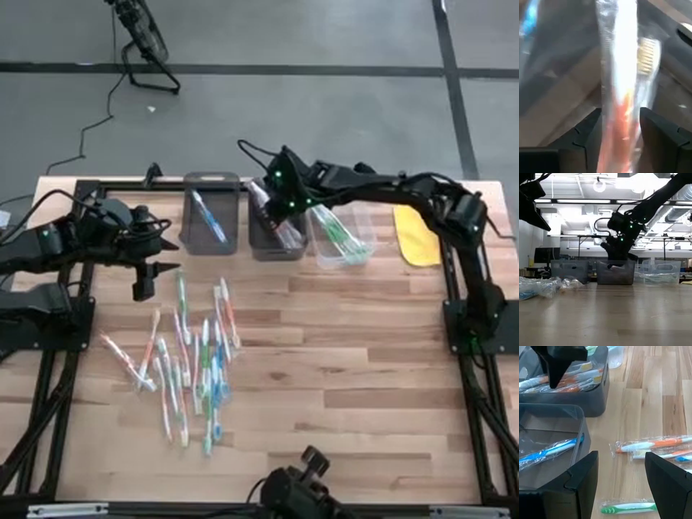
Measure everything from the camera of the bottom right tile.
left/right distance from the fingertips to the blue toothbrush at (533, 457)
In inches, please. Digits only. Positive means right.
-6.0

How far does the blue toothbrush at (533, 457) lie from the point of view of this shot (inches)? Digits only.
11.2

